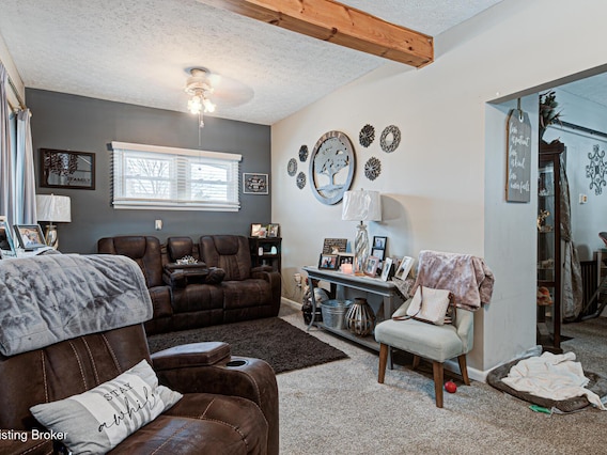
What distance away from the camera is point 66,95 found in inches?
169

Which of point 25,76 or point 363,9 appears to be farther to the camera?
point 25,76

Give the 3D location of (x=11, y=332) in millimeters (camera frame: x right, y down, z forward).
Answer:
(-1015, 366, 1206)

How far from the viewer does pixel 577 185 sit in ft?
15.3

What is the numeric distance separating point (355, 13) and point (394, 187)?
1548mm

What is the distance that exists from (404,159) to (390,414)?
2.18 metres

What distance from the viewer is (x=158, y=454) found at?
1.09 meters

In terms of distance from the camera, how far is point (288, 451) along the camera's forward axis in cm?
189

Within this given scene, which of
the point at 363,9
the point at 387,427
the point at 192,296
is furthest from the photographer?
the point at 192,296

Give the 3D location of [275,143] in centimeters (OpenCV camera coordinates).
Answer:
(-45, -132, 564)

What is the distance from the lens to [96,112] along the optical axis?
448 centimetres

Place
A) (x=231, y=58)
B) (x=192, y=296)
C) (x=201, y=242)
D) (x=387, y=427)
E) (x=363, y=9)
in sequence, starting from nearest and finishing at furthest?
(x=387, y=427) → (x=363, y=9) → (x=231, y=58) → (x=192, y=296) → (x=201, y=242)

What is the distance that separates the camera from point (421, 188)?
3236 millimetres

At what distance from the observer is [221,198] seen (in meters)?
5.35

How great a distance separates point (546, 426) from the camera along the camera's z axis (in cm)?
214

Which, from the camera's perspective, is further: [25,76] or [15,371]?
[25,76]

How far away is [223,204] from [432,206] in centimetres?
318

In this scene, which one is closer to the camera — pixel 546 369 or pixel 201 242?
pixel 546 369

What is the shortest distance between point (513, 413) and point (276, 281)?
2.91 metres

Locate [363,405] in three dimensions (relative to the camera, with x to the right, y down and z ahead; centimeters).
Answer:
(40, 118, 238)

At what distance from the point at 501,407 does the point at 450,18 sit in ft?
9.29

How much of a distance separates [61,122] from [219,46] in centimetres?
251

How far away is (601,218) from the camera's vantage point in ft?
16.1
